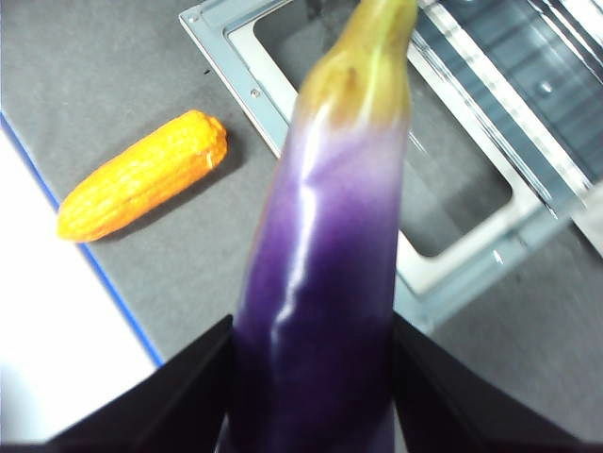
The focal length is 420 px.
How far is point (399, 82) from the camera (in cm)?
11.2
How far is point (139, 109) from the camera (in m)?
0.343
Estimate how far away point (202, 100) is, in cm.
34.8
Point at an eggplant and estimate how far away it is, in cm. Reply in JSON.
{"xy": [313, 334], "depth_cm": 9.7}
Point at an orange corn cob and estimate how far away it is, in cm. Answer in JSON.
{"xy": [172, 158], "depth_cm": 29.4}
